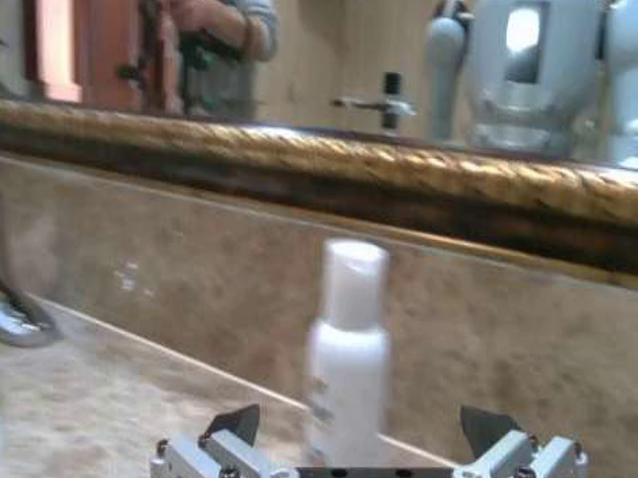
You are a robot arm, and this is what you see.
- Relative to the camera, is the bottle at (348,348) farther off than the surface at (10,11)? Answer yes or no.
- No.
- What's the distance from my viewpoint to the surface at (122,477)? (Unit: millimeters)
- Roughly 288 mm.
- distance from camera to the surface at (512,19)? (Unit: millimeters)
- Roughly 1009 mm.
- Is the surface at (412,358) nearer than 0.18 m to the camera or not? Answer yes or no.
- No.
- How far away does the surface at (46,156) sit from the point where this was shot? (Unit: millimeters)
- Roughly 529 mm.
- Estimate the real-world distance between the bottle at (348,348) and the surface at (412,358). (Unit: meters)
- Roughly 0.155 m.
